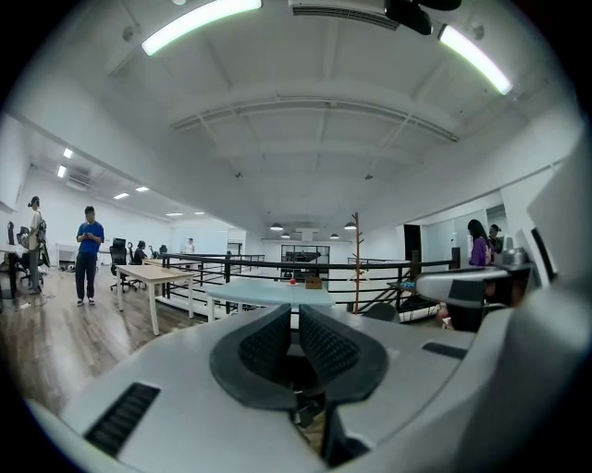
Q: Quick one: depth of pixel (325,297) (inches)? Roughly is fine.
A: Roughly 50 inches from the viewpoint.
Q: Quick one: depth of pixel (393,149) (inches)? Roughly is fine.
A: Roughly 105 inches from the viewpoint.
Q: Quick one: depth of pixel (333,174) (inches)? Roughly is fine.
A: Roughly 158 inches from the viewpoint.
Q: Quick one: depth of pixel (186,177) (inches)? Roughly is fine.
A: Roughly 98 inches from the viewpoint.
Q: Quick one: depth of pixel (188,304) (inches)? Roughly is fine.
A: Roughly 83 inches from the viewpoint.
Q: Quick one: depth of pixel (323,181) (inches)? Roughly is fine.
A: Roughly 174 inches from the viewpoint.
